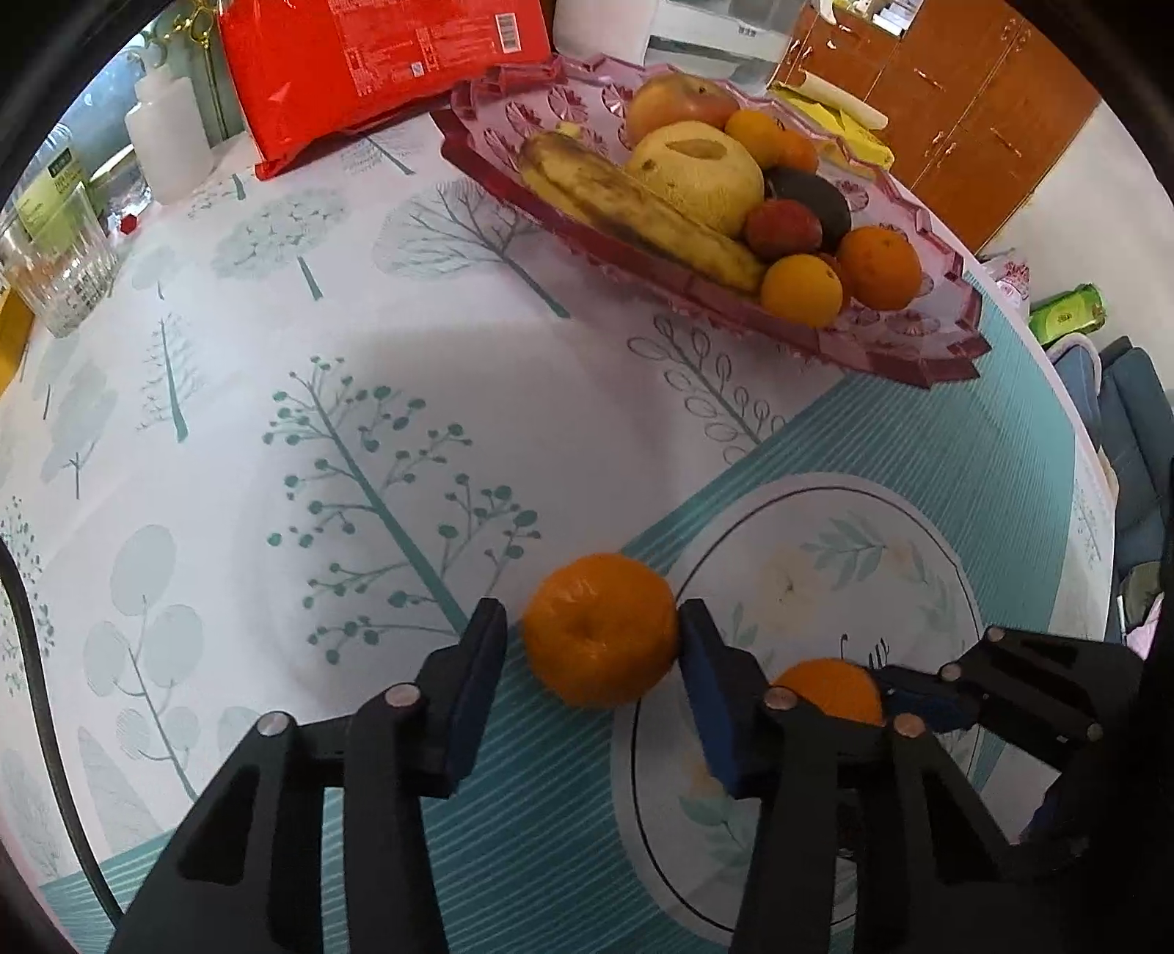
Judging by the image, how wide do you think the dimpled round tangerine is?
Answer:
The dimpled round tangerine: about 1.5 inches.
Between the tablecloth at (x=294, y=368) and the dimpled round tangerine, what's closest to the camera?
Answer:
The dimpled round tangerine is closer.
